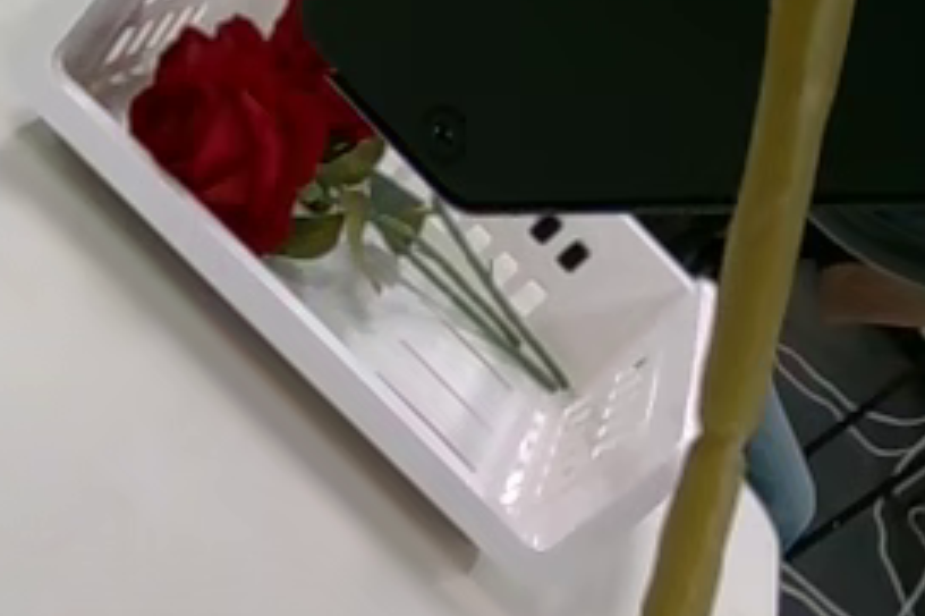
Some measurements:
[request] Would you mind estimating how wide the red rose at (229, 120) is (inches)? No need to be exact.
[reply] 4 inches.
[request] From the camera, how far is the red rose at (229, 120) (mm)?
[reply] 615 millimetres.
